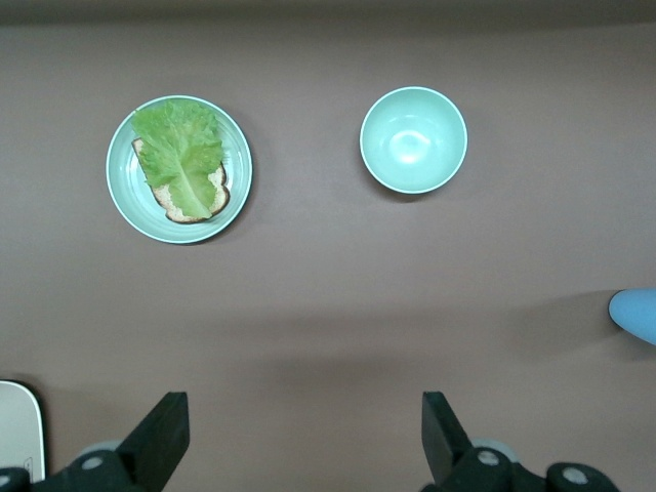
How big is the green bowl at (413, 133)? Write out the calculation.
Physical size ≈ 13.2 cm
Edge pixels: (413, 87), (413, 193)
Size in the image = 193 - 87 = 106 px
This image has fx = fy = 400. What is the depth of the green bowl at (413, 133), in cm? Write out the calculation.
Distance = focal length × physical size / size in the image = 400 × 13.2 / 106 = 49.8 cm
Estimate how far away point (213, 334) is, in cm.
56.4
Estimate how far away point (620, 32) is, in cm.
53.6
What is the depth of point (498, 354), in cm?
55.8
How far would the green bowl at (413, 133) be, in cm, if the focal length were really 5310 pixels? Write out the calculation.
Distance = focal length × physical size / size in the image = 5310 × 13.2 / 106 = 661.2 cm
